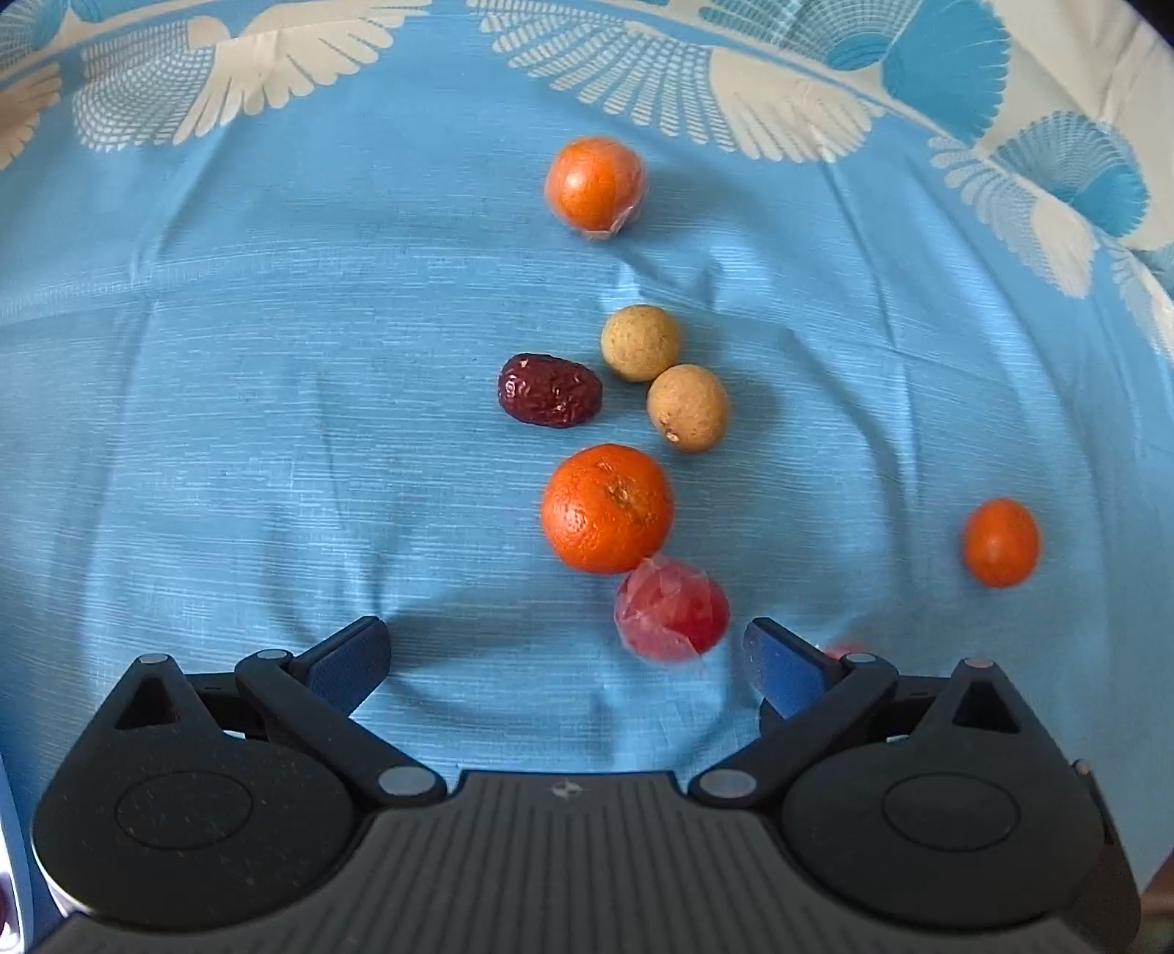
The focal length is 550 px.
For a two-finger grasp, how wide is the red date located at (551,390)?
0.8 in

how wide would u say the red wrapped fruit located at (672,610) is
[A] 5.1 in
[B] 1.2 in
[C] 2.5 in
B

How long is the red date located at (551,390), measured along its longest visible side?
1.3 in

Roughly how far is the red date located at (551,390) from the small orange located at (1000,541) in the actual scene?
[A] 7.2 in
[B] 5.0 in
A

